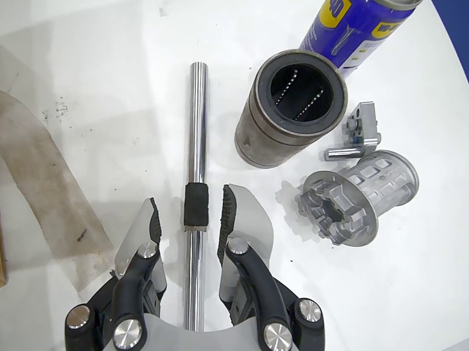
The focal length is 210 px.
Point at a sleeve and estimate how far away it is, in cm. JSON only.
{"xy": [289, 109], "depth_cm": 14.3}
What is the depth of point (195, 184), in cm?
15.2
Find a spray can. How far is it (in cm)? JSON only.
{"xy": [359, 19], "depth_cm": 10.0}
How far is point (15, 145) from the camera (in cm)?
16.6
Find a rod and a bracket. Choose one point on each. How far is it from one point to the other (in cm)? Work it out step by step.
Rod: at (197, 148), depth ≈ 16.3 cm
Bracket: at (361, 129), depth ≈ 15.6 cm
Offset in the image plane ≈ 13.2 cm
Depth offset = 16.3 - 15.6 = 0.7 cm
Total distance = √(offset in the image plane² + depth offset²) = √(13.2² + 0.7²) = 13.2 cm
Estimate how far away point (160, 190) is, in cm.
17.1
